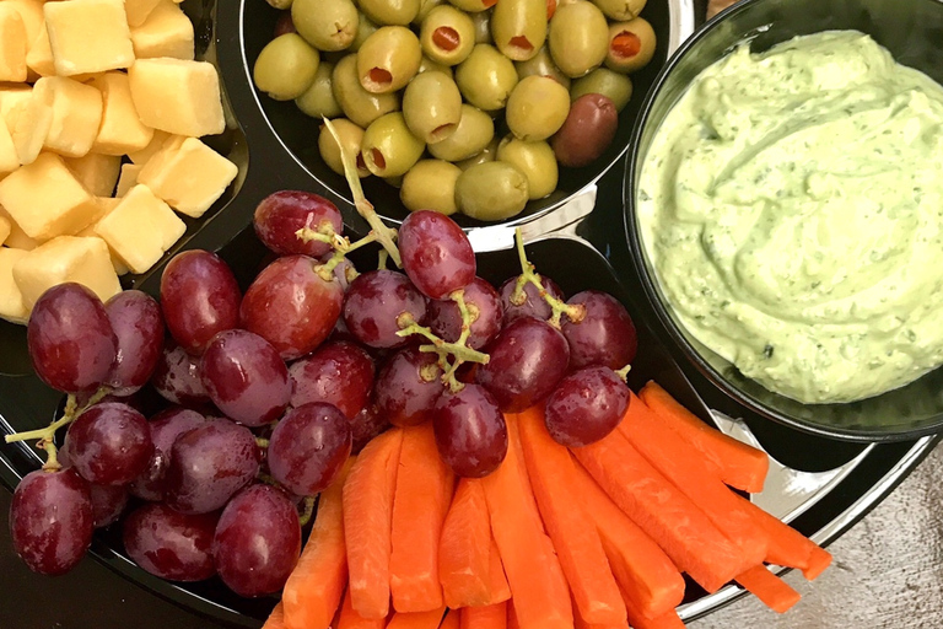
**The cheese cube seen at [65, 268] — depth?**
Looks like 23.7 centimetres.

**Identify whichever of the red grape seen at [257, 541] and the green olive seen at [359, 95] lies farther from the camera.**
My answer is the green olive.

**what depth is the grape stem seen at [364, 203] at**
It's roughly 22.6 centimetres from the lens.

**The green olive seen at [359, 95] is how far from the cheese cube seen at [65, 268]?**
~8.2 centimetres

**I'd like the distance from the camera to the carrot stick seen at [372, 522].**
Depth: 22.8 centimetres.

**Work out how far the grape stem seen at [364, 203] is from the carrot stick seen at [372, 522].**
7.1 centimetres or so.

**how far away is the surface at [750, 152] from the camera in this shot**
Roughly 22.4 centimetres.

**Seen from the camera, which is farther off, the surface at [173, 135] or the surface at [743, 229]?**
My answer is the surface at [173, 135].

